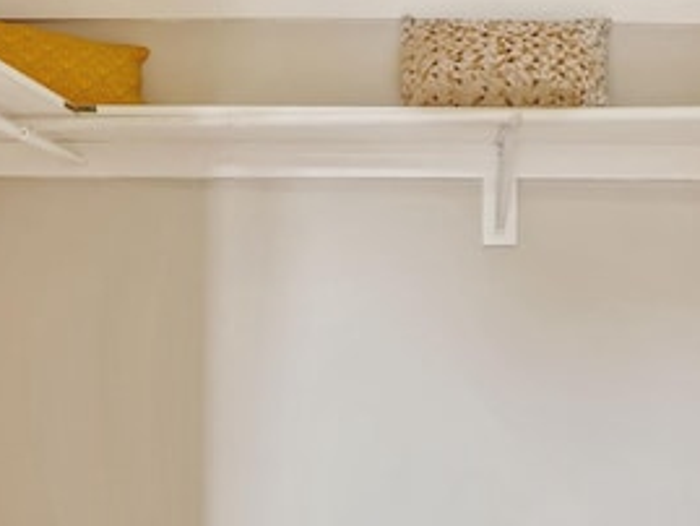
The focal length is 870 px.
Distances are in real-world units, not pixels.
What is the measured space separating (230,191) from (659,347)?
43.9 inches

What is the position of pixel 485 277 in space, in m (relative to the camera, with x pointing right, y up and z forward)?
(0.34, -0.04, 2.12)

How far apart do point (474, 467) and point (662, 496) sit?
1.54 ft

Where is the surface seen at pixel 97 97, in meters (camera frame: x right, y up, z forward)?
(-0.55, 0.36, 2.08)

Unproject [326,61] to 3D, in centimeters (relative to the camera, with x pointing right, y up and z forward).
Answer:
(-5, 49, 220)

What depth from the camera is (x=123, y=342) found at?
219 centimetres

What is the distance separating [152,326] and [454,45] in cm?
98

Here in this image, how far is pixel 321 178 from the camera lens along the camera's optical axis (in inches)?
84.8

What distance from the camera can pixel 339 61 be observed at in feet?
7.20

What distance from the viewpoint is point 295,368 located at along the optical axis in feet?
7.04

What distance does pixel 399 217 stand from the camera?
2.14 metres

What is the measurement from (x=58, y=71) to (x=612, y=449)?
5.03 ft

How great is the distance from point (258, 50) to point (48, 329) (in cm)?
84

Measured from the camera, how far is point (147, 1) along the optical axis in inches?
87.8

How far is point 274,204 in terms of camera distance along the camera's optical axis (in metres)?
2.18

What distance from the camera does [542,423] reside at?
2081 millimetres

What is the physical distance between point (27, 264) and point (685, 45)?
66.5 inches

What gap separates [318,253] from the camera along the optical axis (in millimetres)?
2159
